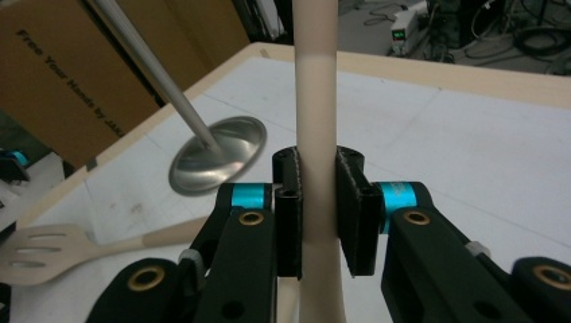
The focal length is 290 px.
the spot at column 88, row 232 further than 30 inches from cam
Yes or no?
No

Check whether the distance from the camera to the spot at column 554, row 47 is below 110 inches. Yes or no?
Yes

The spot at column 379, row 172 is it farther from camera than the spot at column 241, row 47? Yes or no?
No

Order the spot at column 209, row 96 and the spot at column 362, row 14 by distance to the camera: which is closest?
The spot at column 209, row 96

What is the distance between the spot at column 241, row 47 and the spot at column 209, row 96, measured point to point?
66.7 inches

